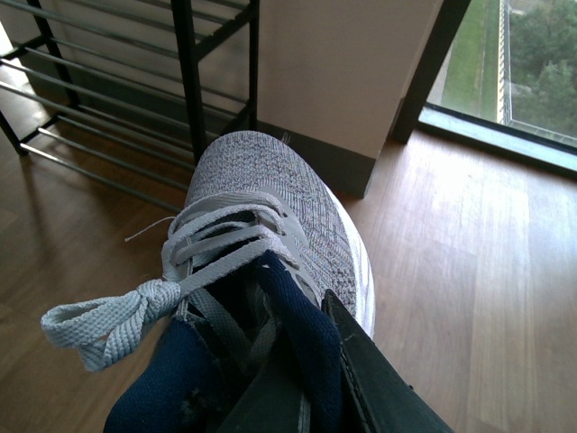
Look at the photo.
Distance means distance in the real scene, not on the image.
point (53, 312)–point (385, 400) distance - 3 inches
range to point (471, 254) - 31 inches
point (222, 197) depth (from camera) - 5 inches
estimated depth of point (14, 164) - 34 inches
